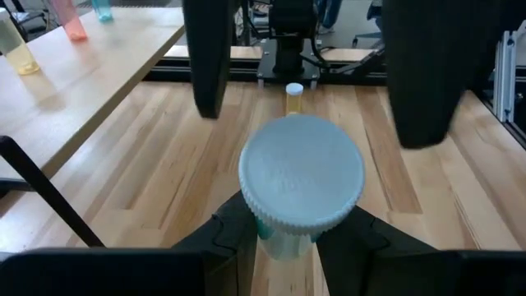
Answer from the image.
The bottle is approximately 0.029 meters in width.
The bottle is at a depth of 0.059 meters.
